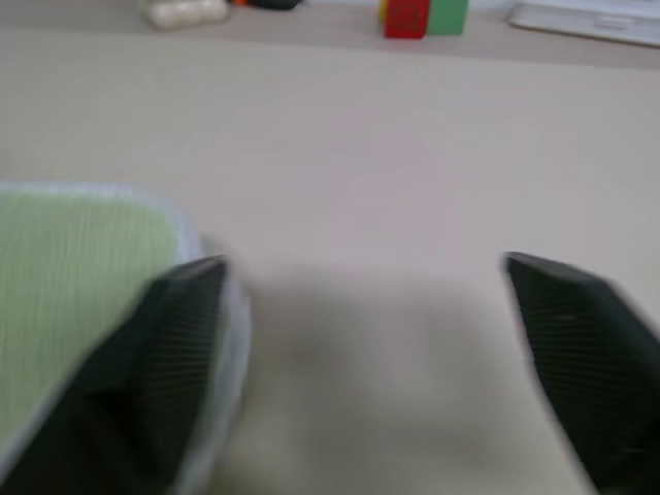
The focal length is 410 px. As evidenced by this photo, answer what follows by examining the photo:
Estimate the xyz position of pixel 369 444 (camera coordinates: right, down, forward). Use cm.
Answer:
(1.1, 5.1, 10.5)

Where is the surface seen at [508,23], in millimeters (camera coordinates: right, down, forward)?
(196, -242, 436)

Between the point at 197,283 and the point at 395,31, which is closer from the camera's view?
the point at 197,283

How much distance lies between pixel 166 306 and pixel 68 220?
0.205 feet

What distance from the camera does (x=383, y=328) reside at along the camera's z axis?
0.431 feet

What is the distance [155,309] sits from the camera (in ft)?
0.224

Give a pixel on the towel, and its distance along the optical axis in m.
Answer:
[84,278], 0.110 m

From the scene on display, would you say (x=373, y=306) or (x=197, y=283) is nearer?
(x=197, y=283)

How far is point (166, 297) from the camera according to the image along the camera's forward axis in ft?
0.233

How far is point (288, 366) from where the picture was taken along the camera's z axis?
0.394ft

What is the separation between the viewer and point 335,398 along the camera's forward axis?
0.375 ft

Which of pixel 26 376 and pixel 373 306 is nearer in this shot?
pixel 26 376

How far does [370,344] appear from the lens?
0.418 feet

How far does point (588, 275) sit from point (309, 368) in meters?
0.077

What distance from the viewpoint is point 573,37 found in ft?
1.296

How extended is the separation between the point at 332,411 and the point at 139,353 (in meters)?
0.066

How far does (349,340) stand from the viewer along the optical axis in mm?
128

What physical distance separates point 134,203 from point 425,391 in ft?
0.315
